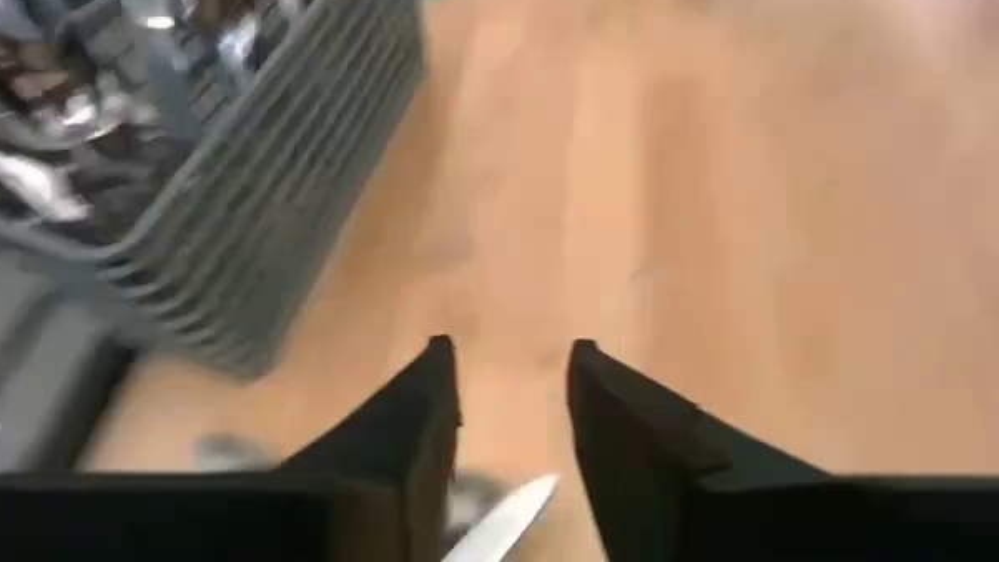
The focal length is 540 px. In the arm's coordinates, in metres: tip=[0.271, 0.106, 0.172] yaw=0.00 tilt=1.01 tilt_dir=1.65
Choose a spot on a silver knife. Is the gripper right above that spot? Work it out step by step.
Silver knife: pixel (517, 521)
Spot straight below the gripper: (538, 539)
Gap right in the image ≈ -0.008 m
Gap up in the image ≈ -0.001 m
Image right, in the arm's axes = (cos(yaw), sin(yaw)) = (cos(0.00), sin(0.00)) = (1.000, 0.000)
Image up, in the arm's axes = (-sin(yaw), cos(yaw)) = (0.000, 1.000)
Move = gap right × image right + gap up × image up = -0.008 × (1.000, 0.000) + (-0.001) × (0.000, 1.000) = (-0.008, -0.001) m
Goal = tip + move = (0.271, 0.106) + (-0.008, -0.001) = (0.263, 0.105) m
Distance to move = √((-0.008)² + (-0.001)²) = 0.008 m
Lined up (within 0.02 m)? 0.008 < 0.02, so yes
